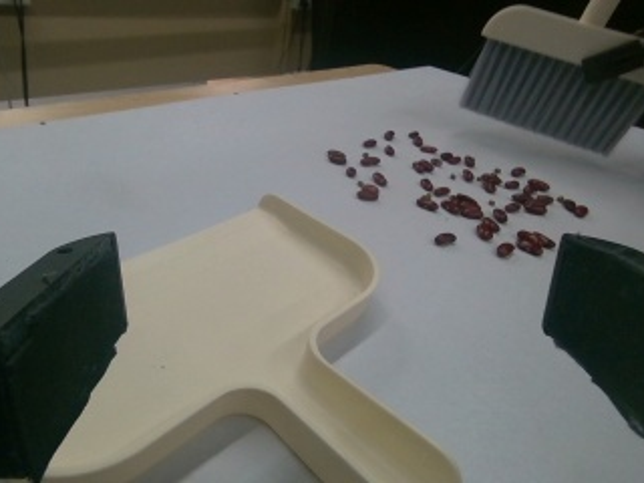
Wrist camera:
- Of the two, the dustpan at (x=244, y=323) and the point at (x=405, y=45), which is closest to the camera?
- The dustpan at (x=244, y=323)
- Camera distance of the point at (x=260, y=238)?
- 9.9 inches
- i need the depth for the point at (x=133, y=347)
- 6.8 inches
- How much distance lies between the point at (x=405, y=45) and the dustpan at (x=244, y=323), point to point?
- 49.2 inches
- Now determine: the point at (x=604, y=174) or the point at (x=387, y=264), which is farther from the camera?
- The point at (x=604, y=174)
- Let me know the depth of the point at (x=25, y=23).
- 46.6 inches
